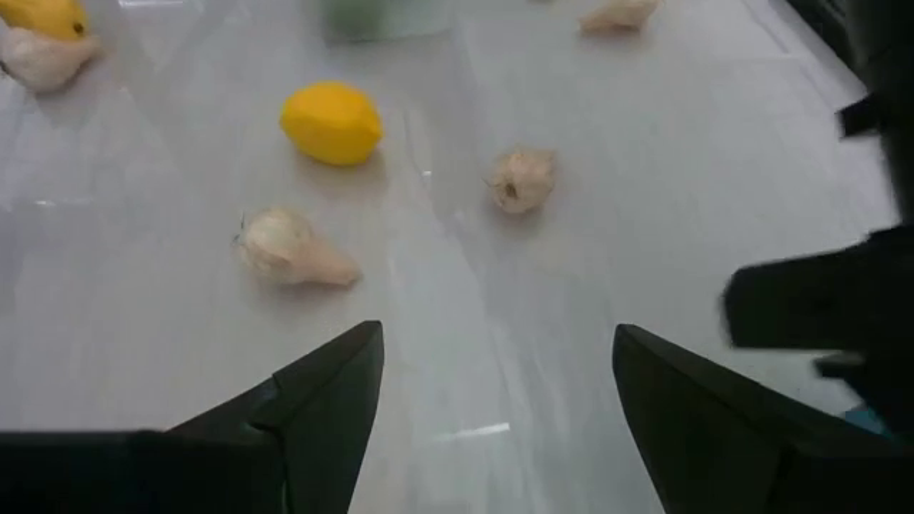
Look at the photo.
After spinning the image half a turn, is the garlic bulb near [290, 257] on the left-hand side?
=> No.
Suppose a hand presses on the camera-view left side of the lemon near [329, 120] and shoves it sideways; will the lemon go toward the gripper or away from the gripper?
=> Toward the gripper.
